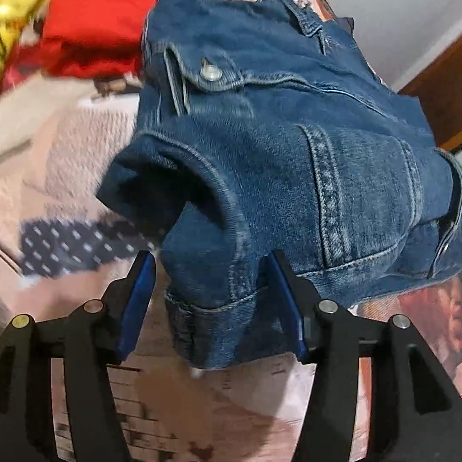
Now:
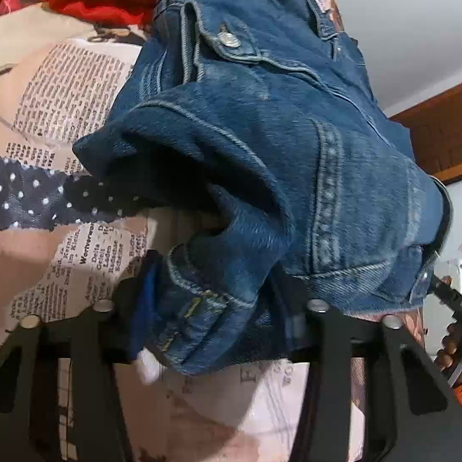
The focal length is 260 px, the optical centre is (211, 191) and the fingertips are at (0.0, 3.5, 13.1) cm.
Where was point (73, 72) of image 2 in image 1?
[86, 132]
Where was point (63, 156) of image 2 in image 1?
[94, 208]
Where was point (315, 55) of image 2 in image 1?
[301, 57]
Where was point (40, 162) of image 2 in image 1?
[75, 217]
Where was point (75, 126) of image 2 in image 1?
[98, 181]
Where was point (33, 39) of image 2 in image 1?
[43, 108]
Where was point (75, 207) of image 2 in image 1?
[113, 248]
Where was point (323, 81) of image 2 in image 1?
[312, 82]
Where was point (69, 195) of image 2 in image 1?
[106, 239]
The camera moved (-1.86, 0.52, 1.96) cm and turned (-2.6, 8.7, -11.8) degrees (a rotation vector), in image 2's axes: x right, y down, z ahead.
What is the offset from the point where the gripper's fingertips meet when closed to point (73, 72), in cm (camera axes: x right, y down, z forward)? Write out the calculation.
Match in image 1: (86, 132)
Lens distortion: too large to triangulate
Depth by eye: about 14.3 cm
Right of the camera: about -9.2 cm
Down from the camera: about -8.0 cm
From the fingertips = (right, down, depth) - fingertips = (-9.2, -8.0, 14.3) - (0.0, 3.5, 13.1) = (-9.2, -11.5, 1.2) cm
Between the fingers? no
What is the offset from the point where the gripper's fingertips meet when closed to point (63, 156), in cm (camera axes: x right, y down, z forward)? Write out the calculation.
Match in image 1: (94, 208)
Lens distortion: too large to triangulate
Depth by eye: about 13.3 cm
Right of the camera: about -8.6 cm
Down from the camera: about -2.1 cm
From the fingertips = (right, down, depth) - fingertips = (-8.6, -2.1, 13.3) - (0.0, 3.5, 13.1) = (-8.6, -5.6, 0.2) cm
Between the fingers? no
